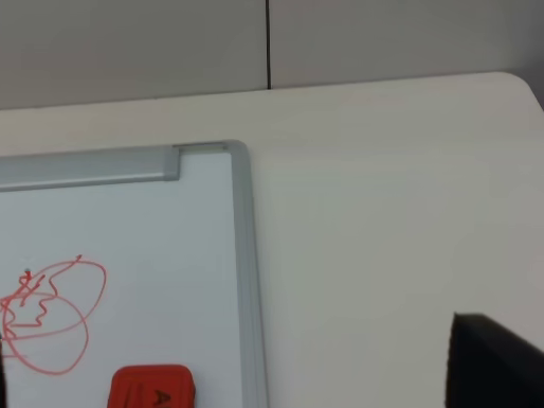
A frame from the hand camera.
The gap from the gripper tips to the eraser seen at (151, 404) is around 0.336m.
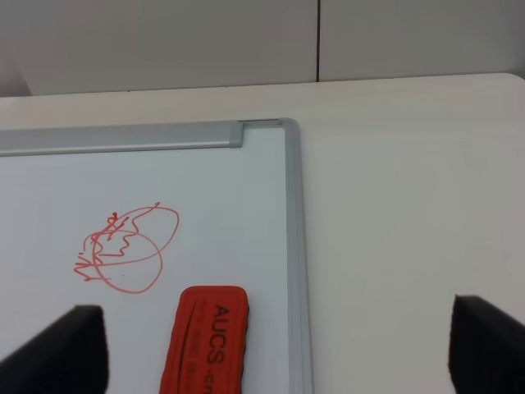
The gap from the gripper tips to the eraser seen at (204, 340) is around 0.283m.
